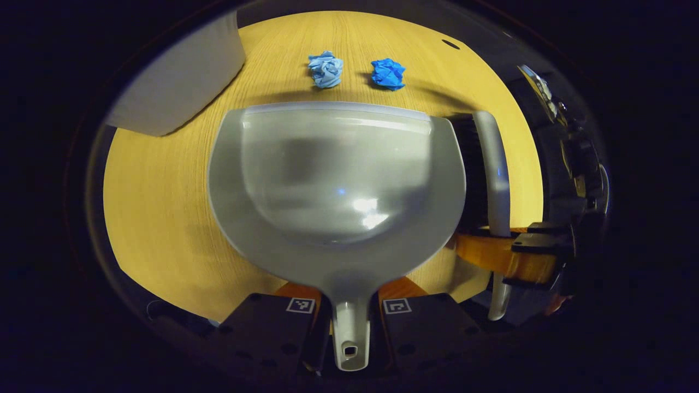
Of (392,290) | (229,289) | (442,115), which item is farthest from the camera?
(442,115)

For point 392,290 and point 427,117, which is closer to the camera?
point 392,290

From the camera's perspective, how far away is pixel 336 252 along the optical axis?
13.9 centimetres

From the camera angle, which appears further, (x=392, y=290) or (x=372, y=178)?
(x=372, y=178)

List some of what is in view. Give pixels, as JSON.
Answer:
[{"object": "wooden desktop", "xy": [158, 191]}, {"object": "white garbage bin", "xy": [177, 88]}]

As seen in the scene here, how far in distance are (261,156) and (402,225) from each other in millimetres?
155

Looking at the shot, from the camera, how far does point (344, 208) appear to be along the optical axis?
0.523 feet

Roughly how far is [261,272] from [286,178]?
0.124m

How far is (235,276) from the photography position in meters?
0.152

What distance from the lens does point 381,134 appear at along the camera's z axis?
16.0 cm

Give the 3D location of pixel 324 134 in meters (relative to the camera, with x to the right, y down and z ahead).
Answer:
(-0.024, -0.070, 0.154)

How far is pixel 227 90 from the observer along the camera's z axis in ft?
0.475

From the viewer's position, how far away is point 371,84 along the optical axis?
192mm

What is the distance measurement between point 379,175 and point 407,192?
34 mm

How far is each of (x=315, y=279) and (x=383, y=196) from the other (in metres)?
0.105

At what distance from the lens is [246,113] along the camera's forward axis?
139mm

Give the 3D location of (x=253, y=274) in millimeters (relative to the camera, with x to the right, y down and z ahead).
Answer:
(-110, 99, 158)

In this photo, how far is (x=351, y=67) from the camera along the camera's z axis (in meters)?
0.185
